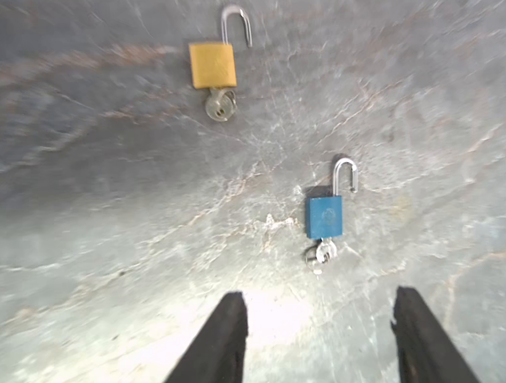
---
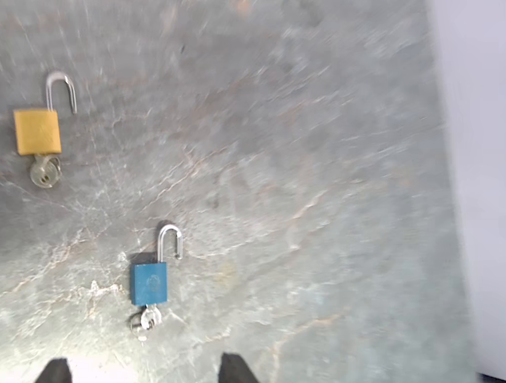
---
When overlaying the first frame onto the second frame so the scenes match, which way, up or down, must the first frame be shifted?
down
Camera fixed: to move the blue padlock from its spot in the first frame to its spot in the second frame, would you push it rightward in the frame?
no
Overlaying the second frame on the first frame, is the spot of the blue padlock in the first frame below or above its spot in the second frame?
above
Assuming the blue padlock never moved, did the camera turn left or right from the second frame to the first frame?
left
